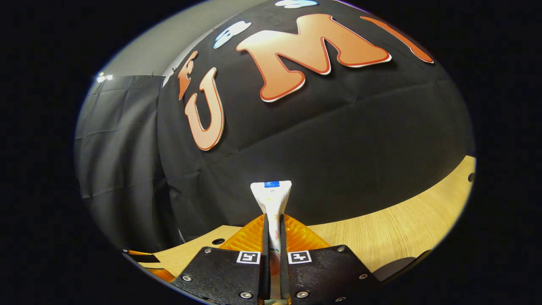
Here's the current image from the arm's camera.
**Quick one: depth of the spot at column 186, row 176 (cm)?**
56.8 centimetres

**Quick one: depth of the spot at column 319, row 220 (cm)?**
31.4 centimetres

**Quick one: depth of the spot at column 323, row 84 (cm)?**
22.6 centimetres

